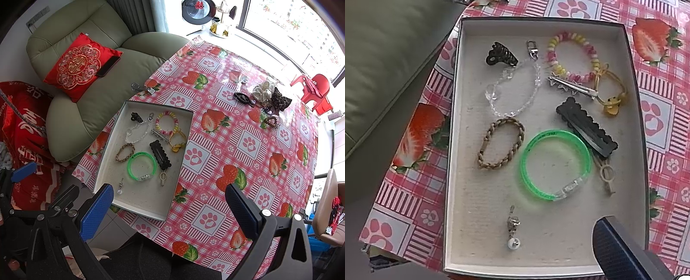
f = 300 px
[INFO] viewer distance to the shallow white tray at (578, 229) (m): 0.320
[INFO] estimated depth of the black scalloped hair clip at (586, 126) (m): 0.344
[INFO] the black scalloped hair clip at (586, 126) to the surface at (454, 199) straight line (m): 0.169
